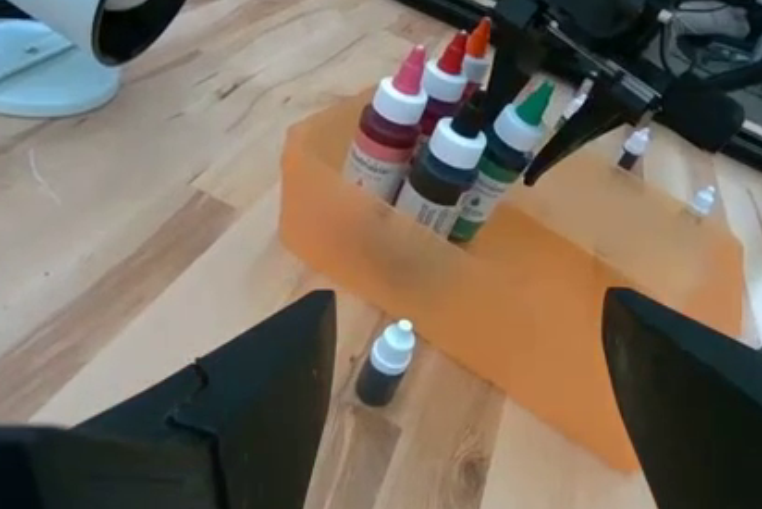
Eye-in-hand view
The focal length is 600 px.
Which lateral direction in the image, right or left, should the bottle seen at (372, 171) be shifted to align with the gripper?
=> Right
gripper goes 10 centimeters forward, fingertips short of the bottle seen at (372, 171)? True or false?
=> True
